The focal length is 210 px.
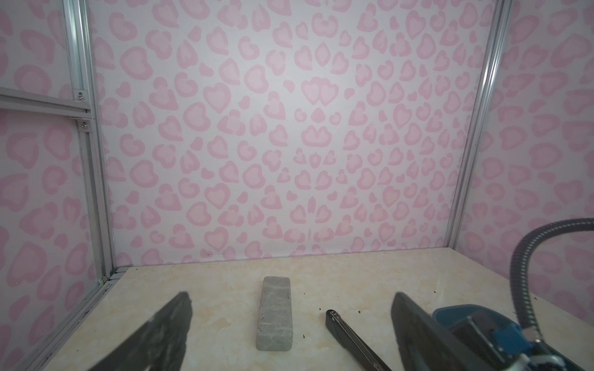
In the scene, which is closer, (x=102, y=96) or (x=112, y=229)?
(x=102, y=96)

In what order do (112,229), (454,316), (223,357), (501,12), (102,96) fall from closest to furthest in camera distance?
(223,357) → (454,316) → (102,96) → (112,229) → (501,12)

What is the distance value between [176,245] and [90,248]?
0.201 m

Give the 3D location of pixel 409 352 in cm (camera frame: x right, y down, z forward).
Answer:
(4.7, 6.1, 8.1)

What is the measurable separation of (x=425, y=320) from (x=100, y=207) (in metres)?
0.718

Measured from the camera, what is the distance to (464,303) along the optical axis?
528 mm

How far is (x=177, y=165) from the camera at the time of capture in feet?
1.941

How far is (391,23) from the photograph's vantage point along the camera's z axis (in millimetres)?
653

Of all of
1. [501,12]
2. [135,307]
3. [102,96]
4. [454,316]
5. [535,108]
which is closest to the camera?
[454,316]

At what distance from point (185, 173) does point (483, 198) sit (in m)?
1.020

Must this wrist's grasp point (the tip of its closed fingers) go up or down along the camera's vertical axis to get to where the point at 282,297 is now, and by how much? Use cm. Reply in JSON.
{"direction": "down", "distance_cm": 18.0}

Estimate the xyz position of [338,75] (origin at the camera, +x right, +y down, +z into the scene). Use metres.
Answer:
(0.155, -0.320, 0.651)

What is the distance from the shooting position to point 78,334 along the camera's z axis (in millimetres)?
382

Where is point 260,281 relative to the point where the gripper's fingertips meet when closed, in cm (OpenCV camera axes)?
(-7.6, 19.0, 46.1)

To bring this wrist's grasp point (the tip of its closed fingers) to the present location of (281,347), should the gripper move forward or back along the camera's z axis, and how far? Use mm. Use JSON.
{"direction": "forward", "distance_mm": 281}

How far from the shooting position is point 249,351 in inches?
14.76

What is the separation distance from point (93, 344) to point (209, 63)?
2.037 ft

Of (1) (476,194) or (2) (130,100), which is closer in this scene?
(2) (130,100)

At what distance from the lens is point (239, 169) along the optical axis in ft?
2.074

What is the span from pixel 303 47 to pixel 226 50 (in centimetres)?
21.9

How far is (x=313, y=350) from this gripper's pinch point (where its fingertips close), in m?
0.377

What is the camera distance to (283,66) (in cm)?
61.2

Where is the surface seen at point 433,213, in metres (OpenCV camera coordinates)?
(0.569, 0.104, 0.818)

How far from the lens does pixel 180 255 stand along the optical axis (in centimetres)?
63.8

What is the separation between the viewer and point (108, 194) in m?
0.562

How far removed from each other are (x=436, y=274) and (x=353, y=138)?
1.550 ft

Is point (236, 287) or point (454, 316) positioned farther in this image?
point (236, 287)
